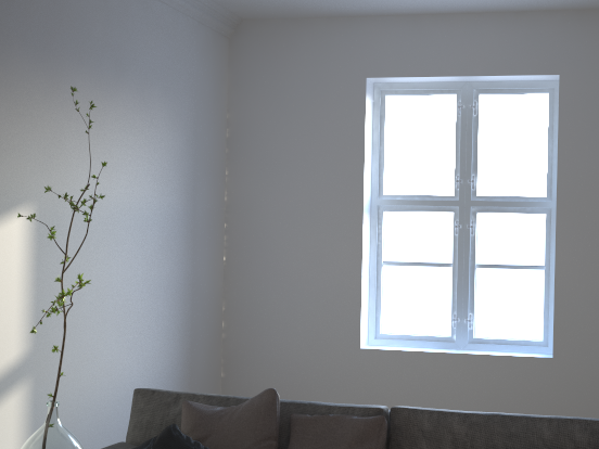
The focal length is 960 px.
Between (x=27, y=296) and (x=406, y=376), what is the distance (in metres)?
2.57

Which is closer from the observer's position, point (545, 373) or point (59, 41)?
point (59, 41)

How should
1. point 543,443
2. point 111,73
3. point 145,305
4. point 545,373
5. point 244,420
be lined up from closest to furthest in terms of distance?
point 543,443 → point 244,420 → point 111,73 → point 145,305 → point 545,373

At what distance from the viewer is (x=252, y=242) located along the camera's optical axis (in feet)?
20.7

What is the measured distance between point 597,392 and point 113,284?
2.87 metres

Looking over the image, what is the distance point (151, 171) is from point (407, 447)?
7.92ft

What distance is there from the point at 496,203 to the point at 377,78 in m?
1.09

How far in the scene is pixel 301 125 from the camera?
6.21m

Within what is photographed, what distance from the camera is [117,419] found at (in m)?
5.05

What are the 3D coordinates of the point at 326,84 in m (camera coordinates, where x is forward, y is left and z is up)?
(6.16, -0.17, 0.89)

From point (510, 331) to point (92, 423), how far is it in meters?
2.65

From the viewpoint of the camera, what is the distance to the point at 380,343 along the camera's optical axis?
622 cm

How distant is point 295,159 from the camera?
20.4 ft

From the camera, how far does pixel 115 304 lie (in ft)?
16.5

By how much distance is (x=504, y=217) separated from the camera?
6037 mm

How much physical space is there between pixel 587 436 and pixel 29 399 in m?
2.39

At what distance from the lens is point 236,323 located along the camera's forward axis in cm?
632

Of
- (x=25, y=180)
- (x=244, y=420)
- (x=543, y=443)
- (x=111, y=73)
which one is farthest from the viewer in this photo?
(x=111, y=73)

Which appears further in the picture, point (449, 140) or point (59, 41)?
point (449, 140)

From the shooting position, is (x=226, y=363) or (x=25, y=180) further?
(x=226, y=363)

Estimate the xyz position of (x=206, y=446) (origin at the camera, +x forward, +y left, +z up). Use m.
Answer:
(3.67, 0.35, -0.84)

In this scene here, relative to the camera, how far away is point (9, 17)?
414cm

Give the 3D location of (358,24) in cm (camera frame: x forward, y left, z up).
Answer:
(610, -38, 127)
